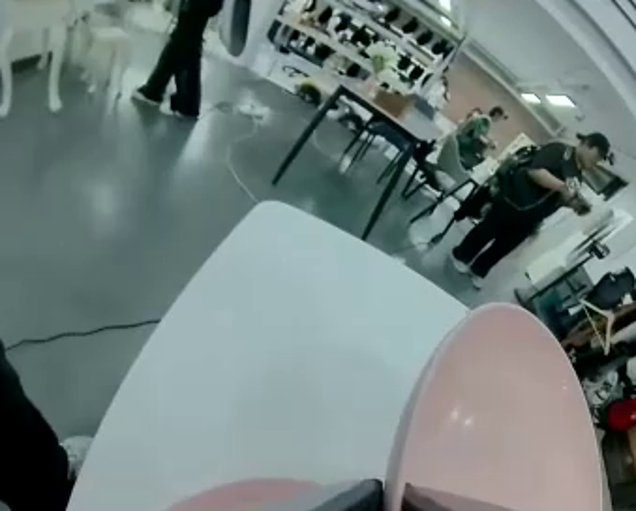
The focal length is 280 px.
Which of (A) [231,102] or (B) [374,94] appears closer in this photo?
(B) [374,94]

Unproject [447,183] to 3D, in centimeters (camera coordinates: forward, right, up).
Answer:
(247.5, 112.1, 70.2)

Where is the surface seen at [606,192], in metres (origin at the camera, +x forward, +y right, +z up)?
(3.980, 5.344, 1.706)

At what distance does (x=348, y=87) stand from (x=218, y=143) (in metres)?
1.072

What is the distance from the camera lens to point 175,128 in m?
2.191

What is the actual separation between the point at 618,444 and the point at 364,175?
413.7 cm

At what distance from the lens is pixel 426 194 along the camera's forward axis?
144.74 inches

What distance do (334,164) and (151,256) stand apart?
1.950 metres

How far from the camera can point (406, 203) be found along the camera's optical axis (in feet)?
10.178

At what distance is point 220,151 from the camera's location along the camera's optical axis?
7.039 feet

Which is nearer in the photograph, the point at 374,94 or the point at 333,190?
the point at 374,94

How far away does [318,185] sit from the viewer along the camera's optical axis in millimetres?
2364

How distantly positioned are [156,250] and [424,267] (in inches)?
77.10

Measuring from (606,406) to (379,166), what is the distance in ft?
12.357

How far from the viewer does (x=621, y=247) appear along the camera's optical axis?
2.836 meters

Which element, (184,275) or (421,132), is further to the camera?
(421,132)

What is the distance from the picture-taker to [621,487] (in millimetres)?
1178

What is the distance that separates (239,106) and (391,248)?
2075 mm

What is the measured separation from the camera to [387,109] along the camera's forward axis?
161.9 cm

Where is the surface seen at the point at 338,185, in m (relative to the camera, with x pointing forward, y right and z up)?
(2.526, 0.163, 0.601)

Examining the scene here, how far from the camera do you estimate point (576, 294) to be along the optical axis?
3185mm
